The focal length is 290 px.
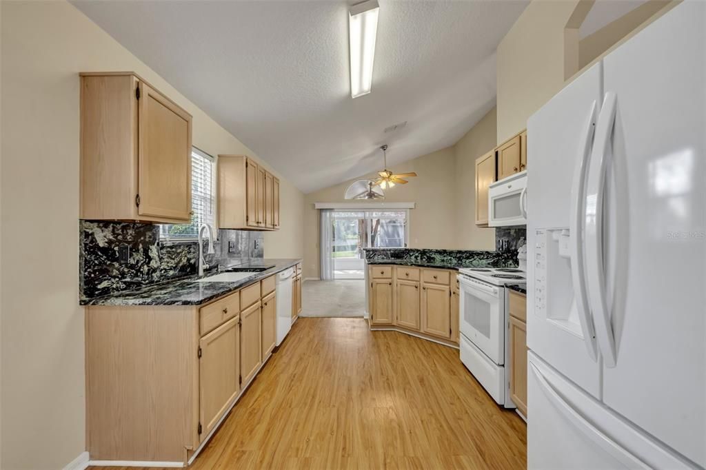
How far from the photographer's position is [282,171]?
546cm

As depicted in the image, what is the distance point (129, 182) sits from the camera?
1.55m

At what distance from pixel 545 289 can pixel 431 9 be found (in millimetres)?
2346

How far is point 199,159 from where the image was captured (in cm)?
286

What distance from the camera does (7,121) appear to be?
1220 millimetres

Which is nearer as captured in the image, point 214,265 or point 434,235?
point 214,265

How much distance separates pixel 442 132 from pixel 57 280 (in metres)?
6.61

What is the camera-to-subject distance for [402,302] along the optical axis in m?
3.73

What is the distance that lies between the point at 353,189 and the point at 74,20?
703 centimetres

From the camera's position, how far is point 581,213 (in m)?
0.81

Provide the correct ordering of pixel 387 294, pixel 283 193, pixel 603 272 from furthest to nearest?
pixel 283 193
pixel 387 294
pixel 603 272

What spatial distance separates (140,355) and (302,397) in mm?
1182

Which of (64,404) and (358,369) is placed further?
(358,369)

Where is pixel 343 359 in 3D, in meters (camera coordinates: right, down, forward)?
(-0.10, 1.27, 2.93)

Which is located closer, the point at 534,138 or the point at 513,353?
the point at 534,138

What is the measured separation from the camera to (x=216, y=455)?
165 centimetres

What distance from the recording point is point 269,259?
15.6 ft

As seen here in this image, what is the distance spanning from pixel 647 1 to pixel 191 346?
421 cm

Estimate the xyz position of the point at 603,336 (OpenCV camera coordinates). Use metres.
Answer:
(0.66, 0.27, 0.75)

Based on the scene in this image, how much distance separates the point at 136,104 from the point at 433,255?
351cm

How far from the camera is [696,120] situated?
1.86ft

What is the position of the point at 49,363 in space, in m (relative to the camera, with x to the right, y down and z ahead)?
(-1.47, 0.62, 1.39)

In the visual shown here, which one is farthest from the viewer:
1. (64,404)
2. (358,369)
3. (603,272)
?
(358,369)
